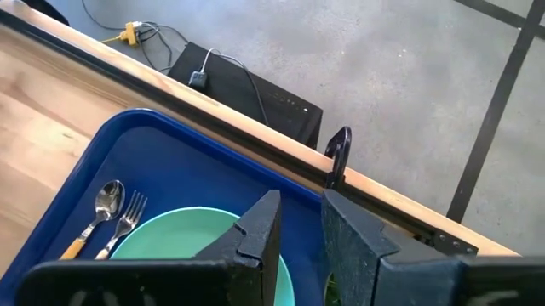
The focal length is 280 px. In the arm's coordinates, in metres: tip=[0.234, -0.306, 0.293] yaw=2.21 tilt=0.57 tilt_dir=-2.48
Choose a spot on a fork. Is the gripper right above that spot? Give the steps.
Fork: pixel (128, 222)
Where the gripper would land: (287, 209)
Gap right in the picture: about -0.228 m
Gap up in the picture: about -0.019 m
Picture right, in the arm's axes = (cos(yaw), sin(yaw)) = (cos(2.21), sin(2.21)) = (-0.597, 0.803)
Picture up, in the arm's axes = (-sin(yaw), cos(yaw)) = (-0.803, -0.597)
Move = gap right * picture right + gap up * picture up = -0.228 * (-0.597, 0.803) + (-0.019) * (-0.803, -0.597) = (0.151, -0.172) m
Goal = tip + move = (0.234, -0.306) + (0.151, -0.172) = (0.385, -0.478) m
Distance to move = sqrt(0.151^2 + (-0.172)^2) = 0.229 m
Lined up (within 0.02 m)? 0.229 >= 0.02, so no
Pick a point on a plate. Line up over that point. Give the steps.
Plate: pixel (179, 233)
Where the gripper would land: (287, 209)
Gap right in the picture: about -0.151 m
Gap up in the picture: about -0.032 m
Picture right, in the arm's axes = (cos(yaw), sin(yaw)) = (cos(2.21), sin(2.21)) = (-0.597, 0.803)
Picture up, in the arm's axes = (-sin(yaw), cos(yaw)) = (-0.803, -0.597)
Move = gap right * picture right + gap up * picture up = -0.151 * (-0.597, 0.803) + (-0.032) * (-0.803, -0.597) = (0.116, -0.102) m
Goal = tip + move = (0.234, -0.306) + (0.116, -0.102) = (0.350, -0.408) m
Distance to move = sqrt(0.116^2 + (-0.102)^2) = 0.154 m
Lined up to begin with (within 0.02 m)? 0.154 >= 0.02, so no
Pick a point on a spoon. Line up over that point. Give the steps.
Spoon: pixel (108, 201)
Where the gripper would land: (287, 209)
Gap right in the picture: about -0.253 m
Gap up in the picture: about 0.011 m
Picture right, in the arm's axes = (cos(yaw), sin(yaw)) = (cos(2.21), sin(2.21)) = (-0.597, 0.803)
Picture up, in the arm's axes = (-sin(yaw), cos(yaw)) = (-0.803, -0.597)
Move = gap right * picture right + gap up * picture up = -0.253 * (-0.597, 0.803) + 0.011 * (-0.803, -0.597) = (0.142, -0.210) m
Goal = tip + move = (0.234, -0.306) + (0.142, -0.210) = (0.376, -0.516) m
Distance to move = sqrt(0.142^2 + (-0.210)^2) = 0.254 m
Lined up to begin with (within 0.02 m)? 0.254 >= 0.02, so no
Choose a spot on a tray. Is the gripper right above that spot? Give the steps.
Tray: pixel (146, 151)
Where the gripper would land: (287, 209)
Gap right in the picture: about -0.211 m
Gap up in the picture: about 0.085 m
Picture right, in the arm's axes = (cos(yaw), sin(yaw)) = (cos(2.21), sin(2.21)) = (-0.597, 0.803)
Picture up, in the arm's axes = (-sin(yaw), cos(yaw)) = (-0.803, -0.597)
Move = gap right * picture right + gap up * picture up = -0.211 * (-0.597, 0.803) + 0.085 * (-0.803, -0.597) = (0.058, -0.220) m
Goal = tip + move = (0.234, -0.306) + (0.058, -0.220) = (0.292, -0.526) m
Distance to move = sqrt(0.058^2 + (-0.220)^2) = 0.228 m
Lined up (within 0.02 m)? 0.228 >= 0.02, so no
